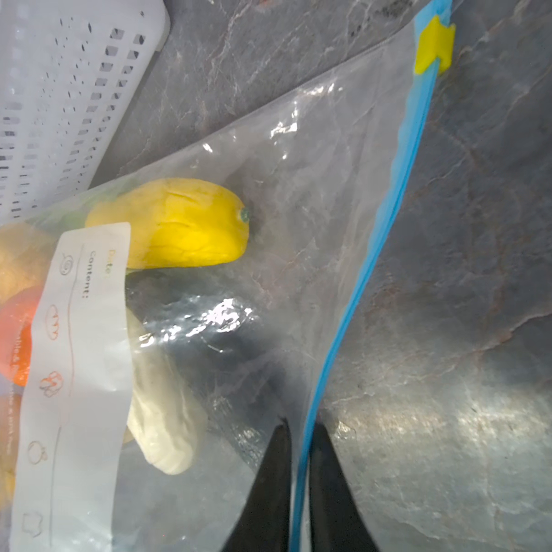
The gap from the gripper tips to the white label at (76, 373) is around 0.11 meters.
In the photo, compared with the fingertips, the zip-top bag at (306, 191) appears higher.
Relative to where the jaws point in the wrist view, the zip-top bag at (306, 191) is 0.05 meters up.
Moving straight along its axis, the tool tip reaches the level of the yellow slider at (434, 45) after 0.07 meters.
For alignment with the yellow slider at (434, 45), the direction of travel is right.
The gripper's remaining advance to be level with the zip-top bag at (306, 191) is 0.09 meters.
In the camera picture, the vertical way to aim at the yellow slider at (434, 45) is up.
